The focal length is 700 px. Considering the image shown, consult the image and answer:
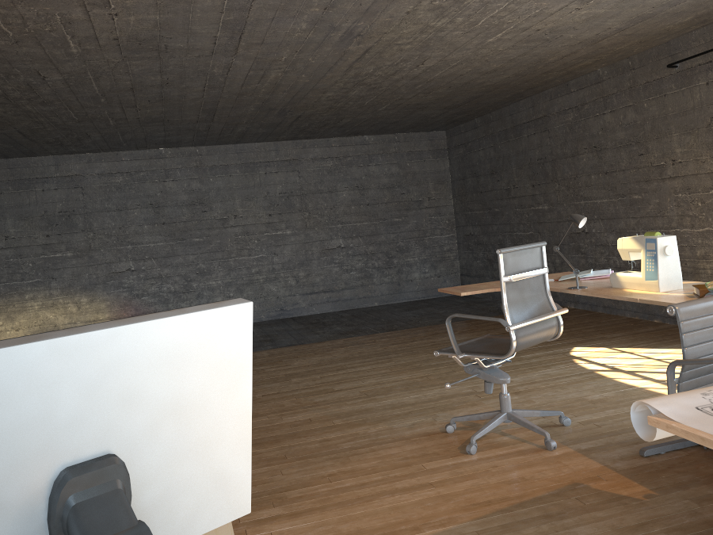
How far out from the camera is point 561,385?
4.70 metres

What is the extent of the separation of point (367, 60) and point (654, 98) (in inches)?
106

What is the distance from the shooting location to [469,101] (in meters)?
8.15

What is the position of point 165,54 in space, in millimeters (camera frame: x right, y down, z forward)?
(-1334, -1490, 4816)

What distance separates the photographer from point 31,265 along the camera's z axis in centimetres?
947

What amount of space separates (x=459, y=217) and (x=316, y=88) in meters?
4.77

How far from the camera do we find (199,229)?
10.0 meters

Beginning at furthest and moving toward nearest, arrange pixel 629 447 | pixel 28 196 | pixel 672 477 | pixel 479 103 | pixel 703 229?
pixel 28 196 > pixel 479 103 > pixel 703 229 > pixel 629 447 > pixel 672 477

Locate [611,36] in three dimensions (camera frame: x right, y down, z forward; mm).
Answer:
(2080, -1878, 5525)

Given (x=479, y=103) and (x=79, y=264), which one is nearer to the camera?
(x=479, y=103)

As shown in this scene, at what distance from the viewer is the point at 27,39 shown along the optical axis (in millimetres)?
4182

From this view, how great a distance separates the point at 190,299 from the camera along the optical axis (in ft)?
32.9

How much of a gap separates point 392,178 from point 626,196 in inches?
178

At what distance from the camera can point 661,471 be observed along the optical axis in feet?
10.2

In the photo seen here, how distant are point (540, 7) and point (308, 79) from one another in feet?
7.55

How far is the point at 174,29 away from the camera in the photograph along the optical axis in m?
4.26

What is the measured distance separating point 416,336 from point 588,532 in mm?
4549

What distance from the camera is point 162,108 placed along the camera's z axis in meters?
6.84

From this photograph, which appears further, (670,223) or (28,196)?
(28,196)

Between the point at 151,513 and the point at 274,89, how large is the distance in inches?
230

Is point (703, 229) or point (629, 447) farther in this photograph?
point (703, 229)

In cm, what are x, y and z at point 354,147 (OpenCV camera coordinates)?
(-3, -183, 1053)

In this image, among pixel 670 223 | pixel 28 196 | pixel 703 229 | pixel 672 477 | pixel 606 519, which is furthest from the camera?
pixel 28 196
